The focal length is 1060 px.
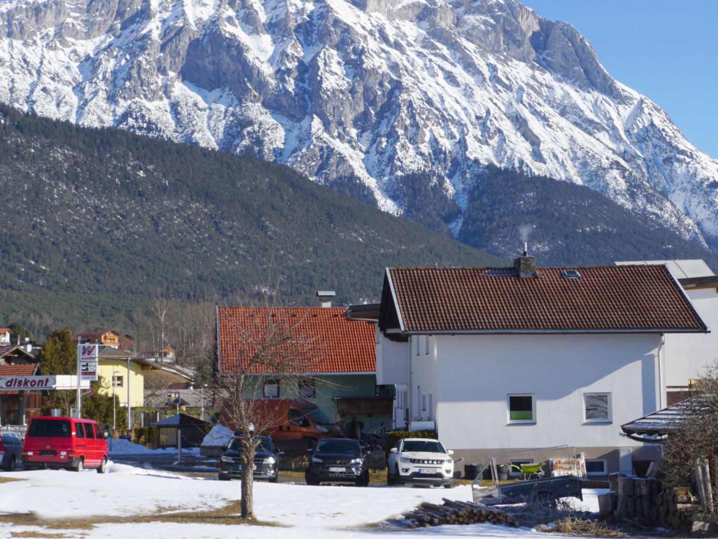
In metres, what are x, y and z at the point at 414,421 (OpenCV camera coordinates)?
(2.15, 5.85, 41.33)

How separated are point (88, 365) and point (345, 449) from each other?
84.4 ft

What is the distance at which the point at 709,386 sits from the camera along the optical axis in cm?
2058

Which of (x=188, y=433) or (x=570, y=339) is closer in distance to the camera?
(x=570, y=339)

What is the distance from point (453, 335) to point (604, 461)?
22.2 ft

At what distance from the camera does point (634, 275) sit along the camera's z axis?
1638 inches

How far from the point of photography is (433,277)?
41.0 m

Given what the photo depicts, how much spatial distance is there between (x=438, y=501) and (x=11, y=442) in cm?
1677

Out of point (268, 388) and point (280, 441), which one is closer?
point (280, 441)

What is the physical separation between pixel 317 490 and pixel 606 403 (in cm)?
1225

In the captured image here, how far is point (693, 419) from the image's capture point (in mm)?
20693

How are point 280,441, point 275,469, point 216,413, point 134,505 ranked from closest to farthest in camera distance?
1. point 134,505
2. point 275,469
3. point 280,441
4. point 216,413

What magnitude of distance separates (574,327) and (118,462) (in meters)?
19.9

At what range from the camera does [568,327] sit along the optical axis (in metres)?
37.3

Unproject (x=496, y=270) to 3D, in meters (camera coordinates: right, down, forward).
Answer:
(5.45, 0.02, 42.09)

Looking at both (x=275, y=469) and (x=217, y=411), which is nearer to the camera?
(x=275, y=469)

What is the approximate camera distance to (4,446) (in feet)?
119

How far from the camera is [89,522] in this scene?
22.7 metres

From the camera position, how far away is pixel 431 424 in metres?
37.2

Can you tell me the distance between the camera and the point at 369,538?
21.2 metres

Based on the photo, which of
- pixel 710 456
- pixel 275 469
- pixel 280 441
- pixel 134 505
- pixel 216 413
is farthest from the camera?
pixel 216 413

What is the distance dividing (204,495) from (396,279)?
14432 mm

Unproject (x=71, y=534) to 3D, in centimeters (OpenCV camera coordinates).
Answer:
(-537, 495, 2020)
